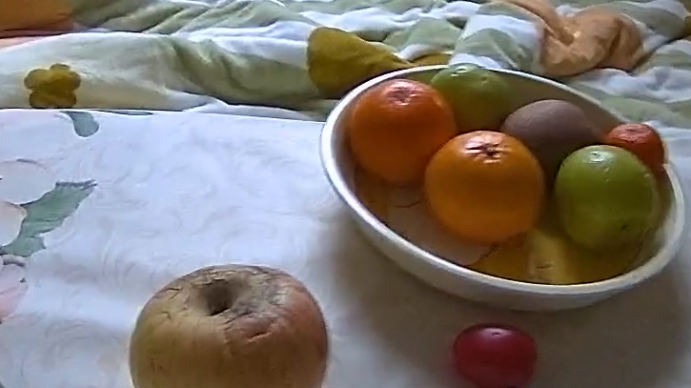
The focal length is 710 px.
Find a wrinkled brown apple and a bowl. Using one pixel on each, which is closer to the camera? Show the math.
Wrinkled brown apple: pixel (230, 348), depth ≈ 22.5 cm
Bowl: pixel (447, 275), depth ≈ 28.6 cm
Depths: 22.5 < 28.6
Closer to the camera: wrinkled brown apple
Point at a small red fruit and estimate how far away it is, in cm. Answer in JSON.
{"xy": [495, 357], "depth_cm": 26.9}
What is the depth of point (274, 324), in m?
0.231
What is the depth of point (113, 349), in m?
0.296
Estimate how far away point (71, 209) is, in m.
0.366
